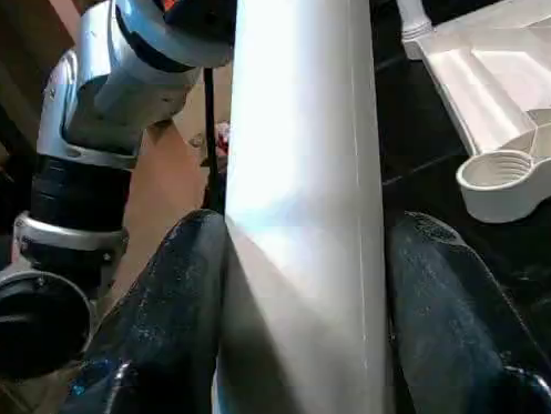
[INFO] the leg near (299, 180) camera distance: 10 centimetres
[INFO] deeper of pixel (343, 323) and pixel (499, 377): Pixel (343, 323)
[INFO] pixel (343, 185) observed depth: 10 centimetres
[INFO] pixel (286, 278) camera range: 9 centimetres
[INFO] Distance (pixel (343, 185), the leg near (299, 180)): 1 centimetre
